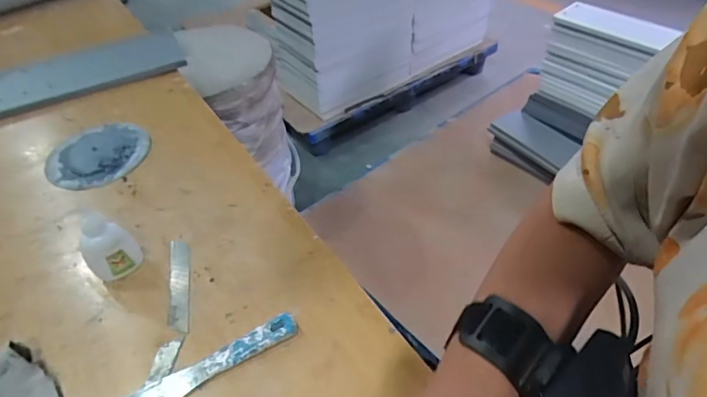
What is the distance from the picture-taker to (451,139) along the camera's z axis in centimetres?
144.4

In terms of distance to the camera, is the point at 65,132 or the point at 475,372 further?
the point at 65,132

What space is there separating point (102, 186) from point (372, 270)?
2.670ft

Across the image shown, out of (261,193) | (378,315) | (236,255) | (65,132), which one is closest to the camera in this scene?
(378,315)

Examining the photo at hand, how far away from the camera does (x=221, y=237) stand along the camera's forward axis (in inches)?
18.15

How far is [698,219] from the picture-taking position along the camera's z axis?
0.219 meters

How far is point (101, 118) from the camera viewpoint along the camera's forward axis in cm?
60.6

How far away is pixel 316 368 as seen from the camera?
36.8 centimetres

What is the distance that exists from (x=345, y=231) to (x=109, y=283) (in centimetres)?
85.9

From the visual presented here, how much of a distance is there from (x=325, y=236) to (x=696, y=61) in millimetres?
1071

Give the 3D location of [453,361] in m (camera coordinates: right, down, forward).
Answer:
(0.058, 0.094, 0.270)

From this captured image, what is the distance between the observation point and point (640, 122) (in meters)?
0.262

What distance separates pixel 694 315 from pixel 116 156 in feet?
1.843

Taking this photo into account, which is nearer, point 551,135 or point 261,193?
point 261,193

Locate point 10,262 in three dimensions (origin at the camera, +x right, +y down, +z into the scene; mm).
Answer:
(-334, 62, 455)

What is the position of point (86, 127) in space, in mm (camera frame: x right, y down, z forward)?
(-342, -91, 598)

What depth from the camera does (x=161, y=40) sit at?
764 mm

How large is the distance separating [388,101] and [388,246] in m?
0.700

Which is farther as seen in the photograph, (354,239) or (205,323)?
(354,239)

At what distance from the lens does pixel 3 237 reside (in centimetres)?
47.7

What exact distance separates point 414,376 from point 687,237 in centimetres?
21.0

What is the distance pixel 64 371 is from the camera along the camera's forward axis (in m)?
0.377

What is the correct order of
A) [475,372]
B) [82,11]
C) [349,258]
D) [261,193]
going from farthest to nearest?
[349,258]
[82,11]
[261,193]
[475,372]
